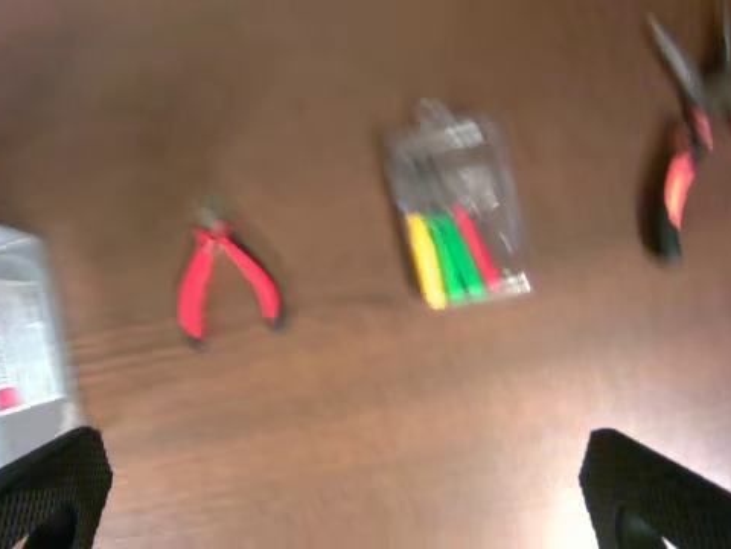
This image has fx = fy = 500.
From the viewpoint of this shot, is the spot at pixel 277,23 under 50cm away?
yep

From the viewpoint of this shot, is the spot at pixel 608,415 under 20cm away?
nope

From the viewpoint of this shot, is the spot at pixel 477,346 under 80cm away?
yep

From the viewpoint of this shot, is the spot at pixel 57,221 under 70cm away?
yep

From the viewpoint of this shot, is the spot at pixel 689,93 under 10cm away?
nope

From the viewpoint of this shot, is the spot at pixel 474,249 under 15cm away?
nope

